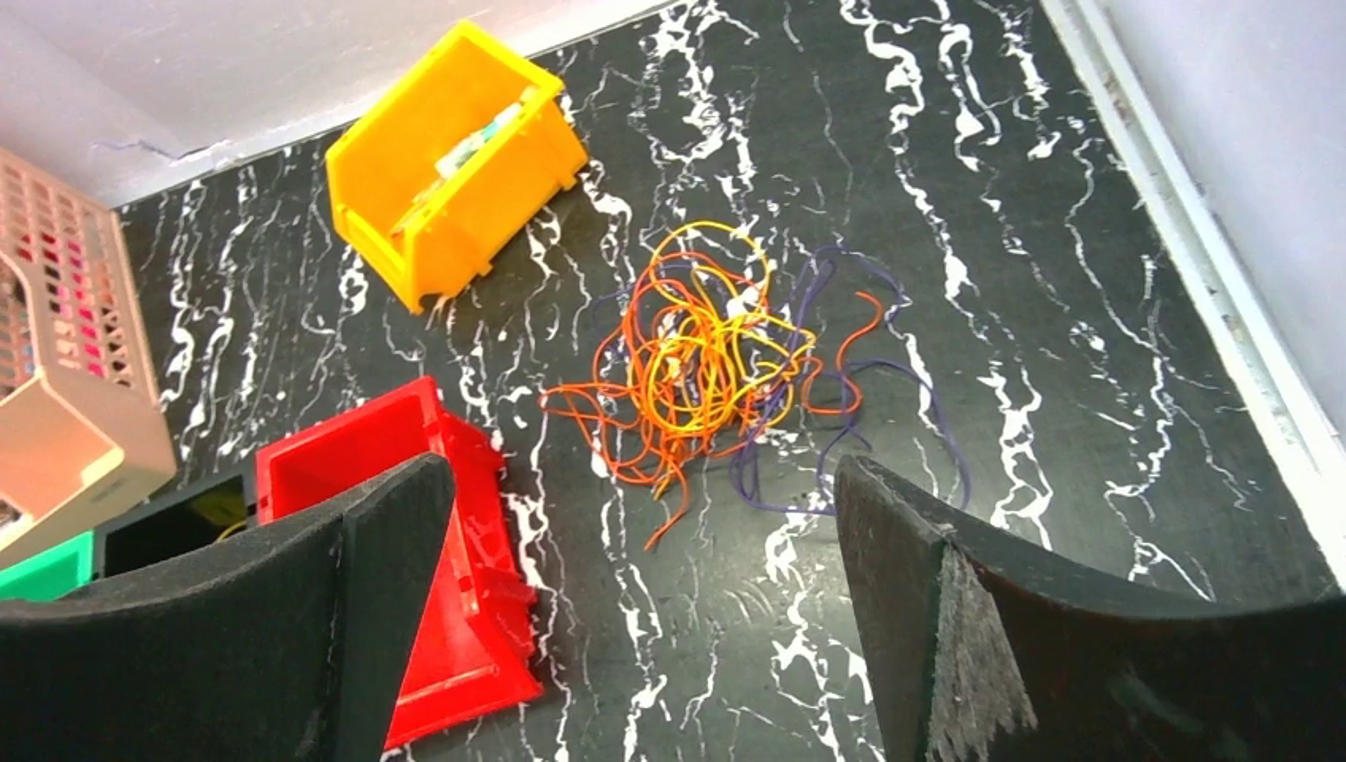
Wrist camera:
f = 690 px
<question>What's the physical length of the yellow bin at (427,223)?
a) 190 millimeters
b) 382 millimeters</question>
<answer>a) 190 millimeters</answer>
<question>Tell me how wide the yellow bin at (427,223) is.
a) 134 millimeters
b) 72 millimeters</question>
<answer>a) 134 millimeters</answer>
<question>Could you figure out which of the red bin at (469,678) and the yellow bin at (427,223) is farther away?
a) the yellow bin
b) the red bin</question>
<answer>a) the yellow bin</answer>
